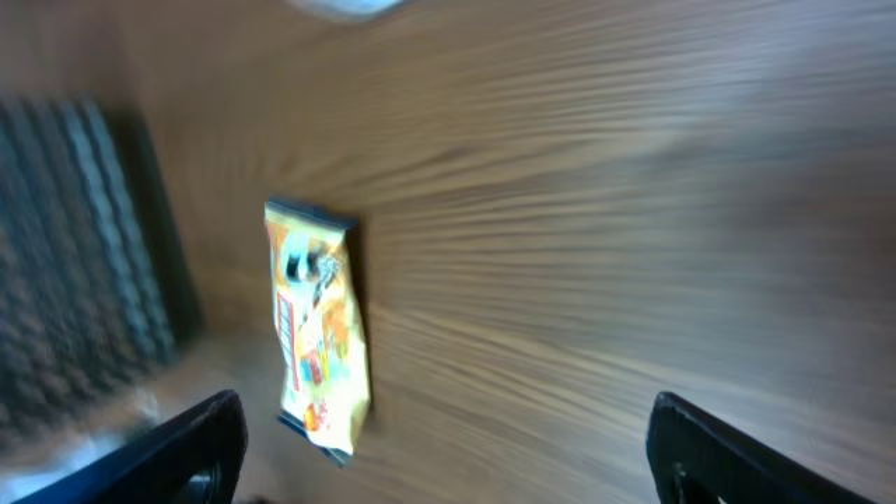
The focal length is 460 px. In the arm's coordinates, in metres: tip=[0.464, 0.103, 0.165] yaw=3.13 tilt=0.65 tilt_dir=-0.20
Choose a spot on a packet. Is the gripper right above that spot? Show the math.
Packet: at (325, 399)
Where the gripper would land: (651, 236)
Gap right in the picture ≈ -0.238 m
Gap up in the picture ≈ -0.187 m
Picture right, in the arm's axes = (cos(yaw), sin(yaw)) = (cos(3.13), sin(3.13)) = (-1.000, 0.012)
Picture up, in the arm's axes = (-sin(yaw), cos(yaw)) = (-0.012, -1.000)
Move = gap right × picture right + gap up × picture up = -0.238 × (-1.000, 0.012) + (-0.187) × (-0.012, -1.000) = (0.240, 0.184) m
New position = tip + move = (0.464, 0.103) + (0.240, 0.184) = (0.704, 0.287) m
Length of the move = √(0.240² + 0.184²) = 0.302 m
Lined up (within 0.02 m)? 0.302 ≥ 0.02, so no
